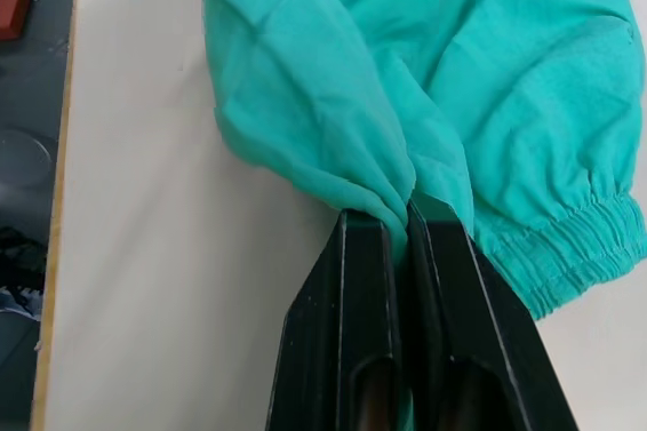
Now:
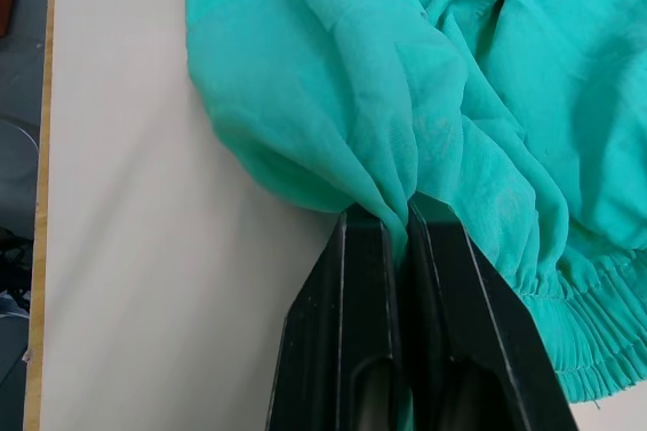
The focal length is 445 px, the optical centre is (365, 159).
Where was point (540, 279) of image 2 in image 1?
hidden
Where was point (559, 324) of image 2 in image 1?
hidden
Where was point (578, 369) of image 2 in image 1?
hidden
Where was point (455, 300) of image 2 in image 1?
on the gripper
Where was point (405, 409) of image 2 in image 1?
on the gripper
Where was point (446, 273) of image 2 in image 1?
on the gripper
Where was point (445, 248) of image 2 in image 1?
on the gripper
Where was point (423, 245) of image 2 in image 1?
on the gripper
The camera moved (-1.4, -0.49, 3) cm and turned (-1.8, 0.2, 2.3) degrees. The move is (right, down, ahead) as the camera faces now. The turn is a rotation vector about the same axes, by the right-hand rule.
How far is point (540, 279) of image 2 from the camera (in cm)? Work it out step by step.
In image 1: hidden, so can't triangulate
Estimated depth: about 11.3 cm
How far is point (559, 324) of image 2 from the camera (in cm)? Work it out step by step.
In image 1: hidden, so can't triangulate
Estimated depth: about 10.9 cm
